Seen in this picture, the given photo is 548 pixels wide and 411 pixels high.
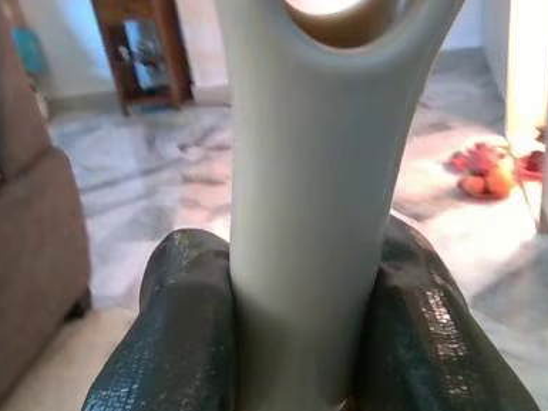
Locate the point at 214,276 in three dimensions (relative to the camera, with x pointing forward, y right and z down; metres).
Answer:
(0.077, -0.008, 0.010)

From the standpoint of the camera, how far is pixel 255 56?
61 mm

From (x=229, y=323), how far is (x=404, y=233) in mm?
35

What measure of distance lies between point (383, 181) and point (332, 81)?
0.051 ft

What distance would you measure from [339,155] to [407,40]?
0.01 meters

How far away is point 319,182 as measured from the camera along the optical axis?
6.7 cm

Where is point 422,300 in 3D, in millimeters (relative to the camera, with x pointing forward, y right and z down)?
(74, 19, 12)

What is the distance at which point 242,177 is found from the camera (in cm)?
7.2

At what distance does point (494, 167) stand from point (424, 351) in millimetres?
1702

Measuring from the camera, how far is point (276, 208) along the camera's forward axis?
70 millimetres

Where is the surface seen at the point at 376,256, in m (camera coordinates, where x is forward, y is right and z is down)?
(0.078, 0.014, 0.007)

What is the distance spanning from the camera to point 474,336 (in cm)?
6.9

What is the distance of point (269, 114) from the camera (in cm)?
6.4

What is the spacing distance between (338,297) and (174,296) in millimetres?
21

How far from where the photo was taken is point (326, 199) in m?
0.07

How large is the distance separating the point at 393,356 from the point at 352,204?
1.9 centimetres

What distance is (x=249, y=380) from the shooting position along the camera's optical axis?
8.5cm

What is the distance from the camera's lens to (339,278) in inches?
2.92
